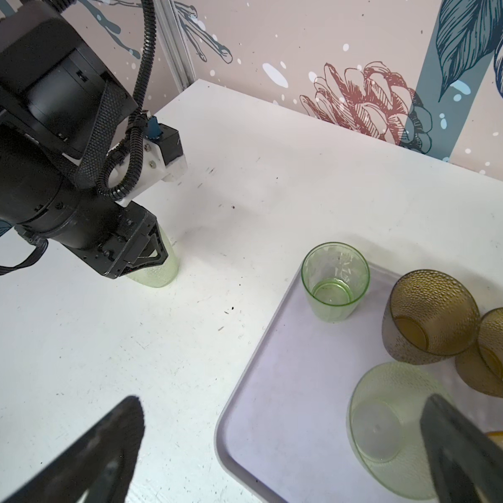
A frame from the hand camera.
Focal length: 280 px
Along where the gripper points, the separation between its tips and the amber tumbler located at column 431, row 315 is 18.7 centimetres.
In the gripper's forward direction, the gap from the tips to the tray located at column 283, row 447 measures 11.4 centimetres.
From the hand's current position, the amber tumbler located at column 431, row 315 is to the right.
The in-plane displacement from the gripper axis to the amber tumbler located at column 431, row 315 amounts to 16.9 centimetres right and 11.9 centimetres down.
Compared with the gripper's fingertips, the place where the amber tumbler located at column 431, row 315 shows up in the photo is higher.
